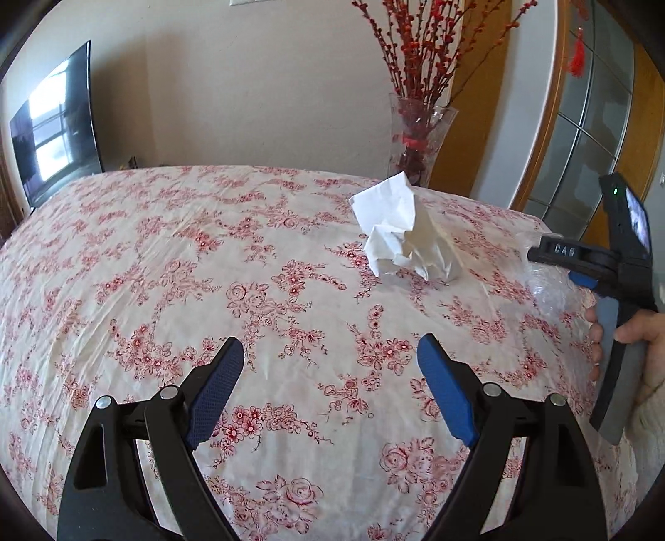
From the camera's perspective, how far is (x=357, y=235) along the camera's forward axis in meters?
0.271

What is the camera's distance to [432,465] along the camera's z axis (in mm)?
114

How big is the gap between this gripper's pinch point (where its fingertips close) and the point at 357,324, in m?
0.062

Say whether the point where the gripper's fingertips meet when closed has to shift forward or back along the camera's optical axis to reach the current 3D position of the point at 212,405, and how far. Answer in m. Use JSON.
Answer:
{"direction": "back", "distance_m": 0.057}

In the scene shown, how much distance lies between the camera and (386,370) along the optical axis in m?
0.164

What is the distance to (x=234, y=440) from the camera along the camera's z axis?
11.8cm

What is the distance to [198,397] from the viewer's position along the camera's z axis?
2.64 inches

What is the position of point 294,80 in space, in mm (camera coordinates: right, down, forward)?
(-108, -560, 597)

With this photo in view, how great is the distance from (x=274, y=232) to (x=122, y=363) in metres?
0.194

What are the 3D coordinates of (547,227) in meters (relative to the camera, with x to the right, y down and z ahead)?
(0.416, -0.082, 0.358)

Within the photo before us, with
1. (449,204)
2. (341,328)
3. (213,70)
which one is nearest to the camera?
(341,328)

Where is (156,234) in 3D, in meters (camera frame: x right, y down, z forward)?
(-0.203, -0.041, 0.245)

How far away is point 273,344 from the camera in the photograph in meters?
0.170

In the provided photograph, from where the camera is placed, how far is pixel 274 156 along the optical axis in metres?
0.779

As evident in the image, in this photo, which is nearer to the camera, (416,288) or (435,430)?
(435,430)

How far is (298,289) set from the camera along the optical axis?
20.9 centimetres

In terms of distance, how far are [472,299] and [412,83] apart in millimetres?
359

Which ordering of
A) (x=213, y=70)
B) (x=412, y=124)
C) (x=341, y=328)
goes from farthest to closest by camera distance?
(x=213, y=70)
(x=412, y=124)
(x=341, y=328)

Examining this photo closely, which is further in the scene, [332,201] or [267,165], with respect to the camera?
[267,165]

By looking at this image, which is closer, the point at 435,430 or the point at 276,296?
the point at 435,430

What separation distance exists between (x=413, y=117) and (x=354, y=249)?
12.09 inches

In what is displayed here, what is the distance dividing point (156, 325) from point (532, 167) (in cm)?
105.6

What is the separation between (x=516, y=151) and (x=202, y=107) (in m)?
1.081

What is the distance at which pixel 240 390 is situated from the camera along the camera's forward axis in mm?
142

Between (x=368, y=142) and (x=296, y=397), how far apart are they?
2.488ft

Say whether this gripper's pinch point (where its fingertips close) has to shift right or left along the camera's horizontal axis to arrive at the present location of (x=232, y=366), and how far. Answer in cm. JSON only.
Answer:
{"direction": "left", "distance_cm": 4.1}

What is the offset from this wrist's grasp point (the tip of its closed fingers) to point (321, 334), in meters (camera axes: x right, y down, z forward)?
(-0.007, 0.011, 0.050)
